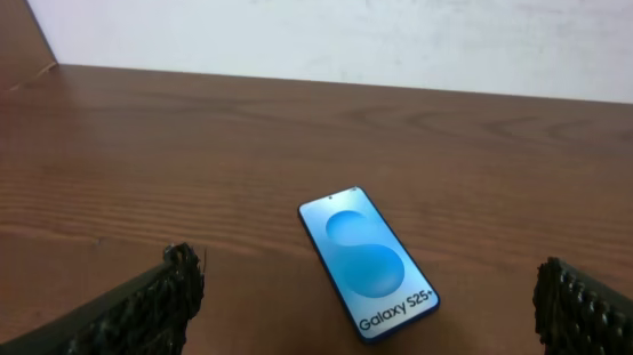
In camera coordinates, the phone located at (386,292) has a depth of 31.3 centimeters.
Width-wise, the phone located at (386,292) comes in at 7.3 centimeters.
